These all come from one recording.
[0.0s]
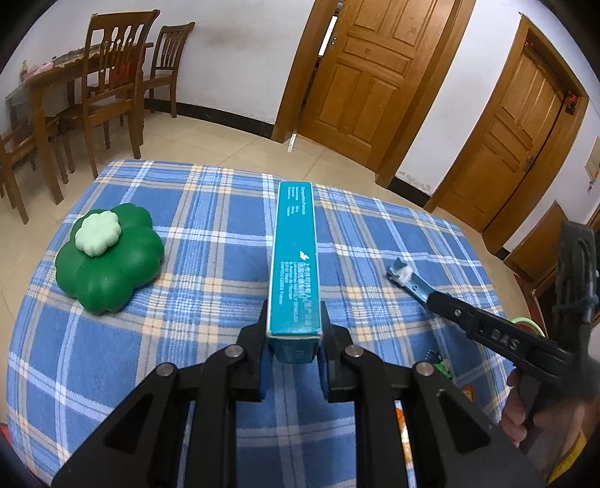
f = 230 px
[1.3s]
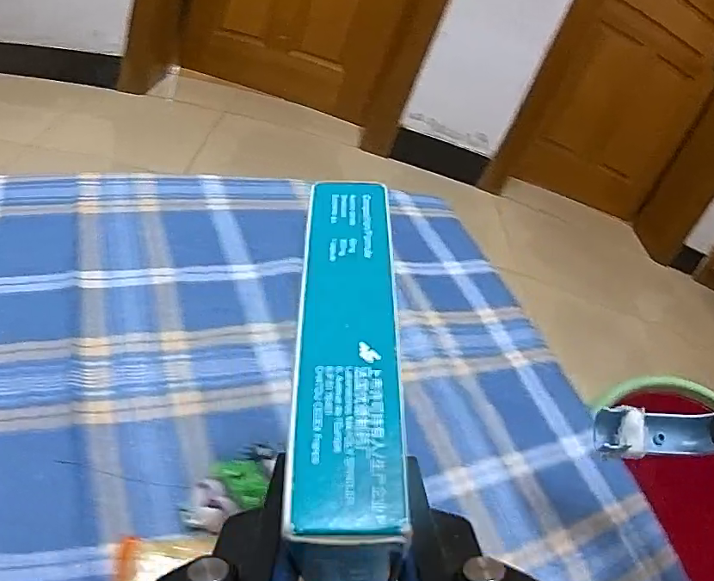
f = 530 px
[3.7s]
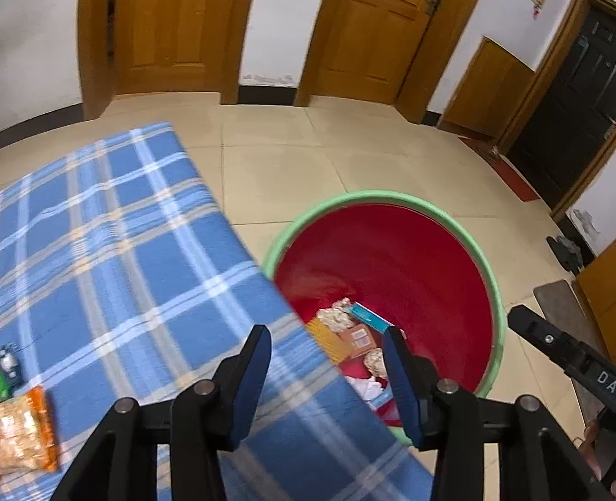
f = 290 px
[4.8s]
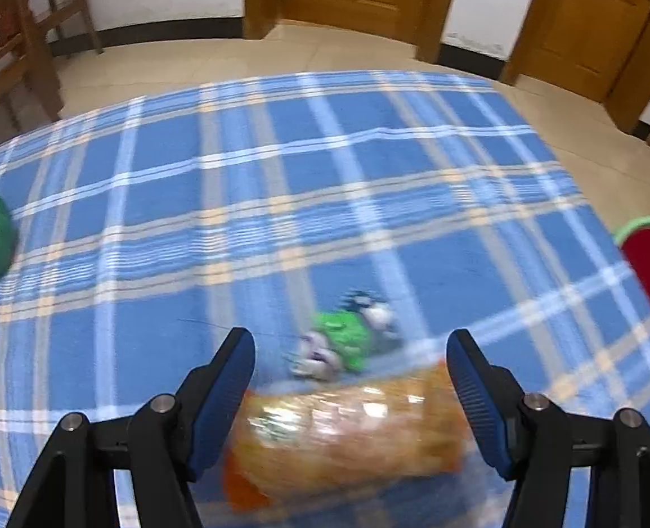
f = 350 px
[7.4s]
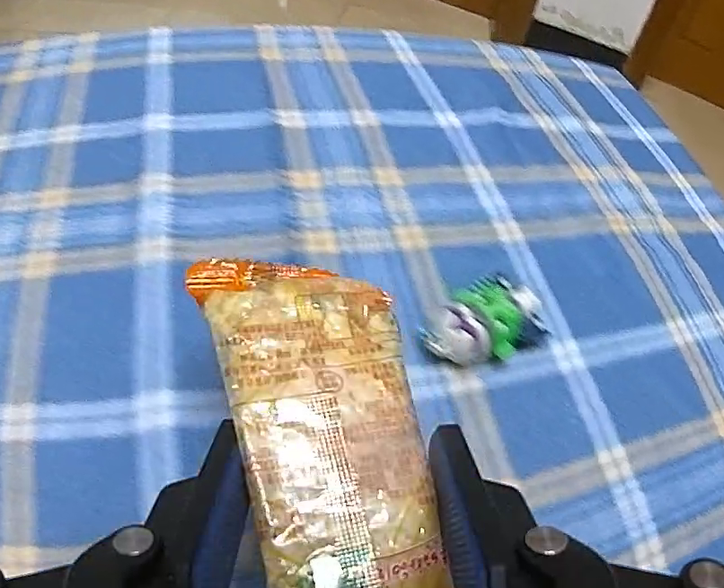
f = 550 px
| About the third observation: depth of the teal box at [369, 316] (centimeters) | 42.7 |
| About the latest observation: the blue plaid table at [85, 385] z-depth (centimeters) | 16.4 |
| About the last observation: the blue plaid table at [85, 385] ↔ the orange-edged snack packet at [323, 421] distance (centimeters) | 9.8 |
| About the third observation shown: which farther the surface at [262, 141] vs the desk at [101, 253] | surface at [262, 141] |
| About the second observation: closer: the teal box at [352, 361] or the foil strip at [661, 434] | teal box |
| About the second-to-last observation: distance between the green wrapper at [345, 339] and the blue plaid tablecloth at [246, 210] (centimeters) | 9.7 |
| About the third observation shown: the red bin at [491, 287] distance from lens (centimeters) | 25.5 |
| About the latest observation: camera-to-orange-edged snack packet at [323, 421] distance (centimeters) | 11.1 |
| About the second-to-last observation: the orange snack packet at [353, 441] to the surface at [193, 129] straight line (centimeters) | 22.8 |
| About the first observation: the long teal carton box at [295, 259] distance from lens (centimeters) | 9.4 |
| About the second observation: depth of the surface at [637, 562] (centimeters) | 22.5 |
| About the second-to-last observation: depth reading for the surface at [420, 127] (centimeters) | 24.3 |
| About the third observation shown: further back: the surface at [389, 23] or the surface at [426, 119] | surface at [426, 119] |
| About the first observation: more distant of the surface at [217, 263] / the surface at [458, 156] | surface at [458, 156] |
